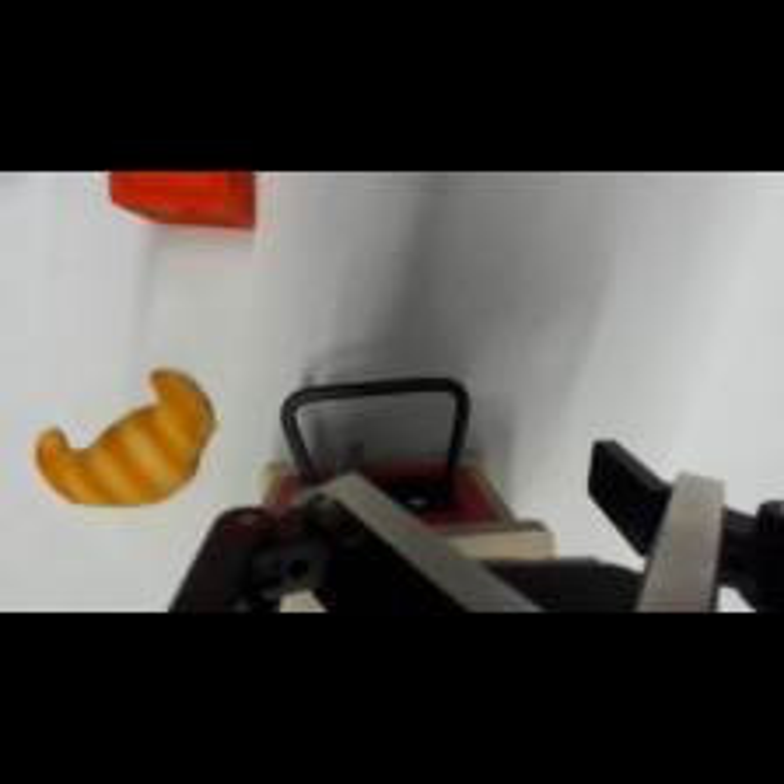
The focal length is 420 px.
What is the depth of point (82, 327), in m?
0.261
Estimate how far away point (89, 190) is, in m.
0.247
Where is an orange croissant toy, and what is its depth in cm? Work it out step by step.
Pixel: (148, 456)
Endpoints: (56, 493), (209, 409)
Size in the image = √((209 - 56)² + (493 - 409)²) = 175 px
Physical size ≈ 10.7 cm
Distance = focal length · physical size / size in the image = 420 · 10.7 / 175 = 25.7 cm
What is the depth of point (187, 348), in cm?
26.8
